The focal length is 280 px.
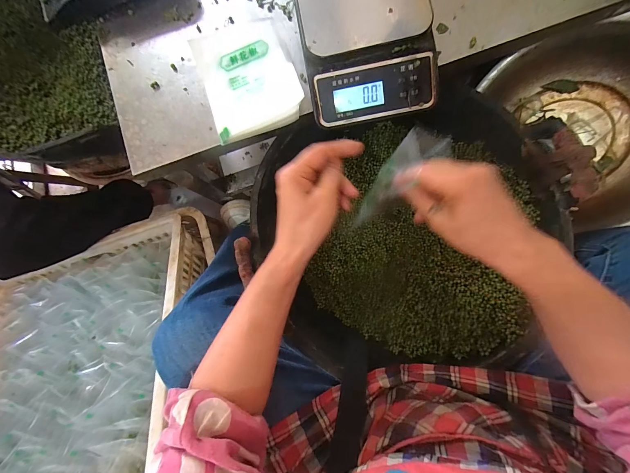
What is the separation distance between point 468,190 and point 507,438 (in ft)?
0.926

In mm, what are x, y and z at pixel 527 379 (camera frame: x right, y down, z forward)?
(270, 182, 359)

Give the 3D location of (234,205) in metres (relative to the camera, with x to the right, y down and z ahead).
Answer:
(-0.185, -0.072, 0.648)

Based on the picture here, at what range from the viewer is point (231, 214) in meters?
0.647

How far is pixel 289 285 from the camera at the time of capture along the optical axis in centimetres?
27.9

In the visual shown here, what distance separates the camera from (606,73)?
487mm

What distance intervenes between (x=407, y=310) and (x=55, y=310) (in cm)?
65.9

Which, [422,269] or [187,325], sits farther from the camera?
[422,269]

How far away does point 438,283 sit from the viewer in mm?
468

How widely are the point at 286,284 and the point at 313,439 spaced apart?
20.6cm

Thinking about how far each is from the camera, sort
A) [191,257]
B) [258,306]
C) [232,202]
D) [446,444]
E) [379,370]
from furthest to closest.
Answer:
1. [232,202]
2. [191,257]
3. [379,370]
4. [446,444]
5. [258,306]

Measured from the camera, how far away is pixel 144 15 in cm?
40.9

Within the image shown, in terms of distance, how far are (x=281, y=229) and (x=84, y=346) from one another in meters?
0.459

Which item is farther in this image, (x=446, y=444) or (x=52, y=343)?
(x=52, y=343)

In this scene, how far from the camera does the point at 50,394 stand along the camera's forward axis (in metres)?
0.465

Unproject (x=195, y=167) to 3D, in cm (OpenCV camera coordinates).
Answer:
(-25.0, -14.5, 59.1)

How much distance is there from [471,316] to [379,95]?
340 mm

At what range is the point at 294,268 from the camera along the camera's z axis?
27.3 cm

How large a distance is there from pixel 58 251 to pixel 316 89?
0.639 m

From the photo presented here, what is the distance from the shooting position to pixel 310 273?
545 millimetres

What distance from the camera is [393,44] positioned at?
0.326 m

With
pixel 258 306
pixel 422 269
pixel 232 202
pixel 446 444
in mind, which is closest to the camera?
pixel 258 306
